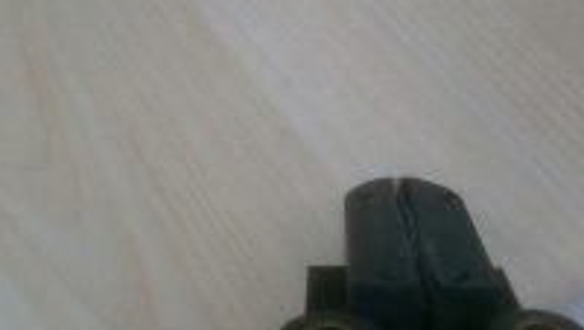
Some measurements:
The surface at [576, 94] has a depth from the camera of 127 mm.
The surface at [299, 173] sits 128 mm from the camera.
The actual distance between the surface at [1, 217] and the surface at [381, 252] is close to 87 mm.
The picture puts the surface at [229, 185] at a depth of 129 mm.
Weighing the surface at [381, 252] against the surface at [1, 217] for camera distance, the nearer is the surface at [381, 252].
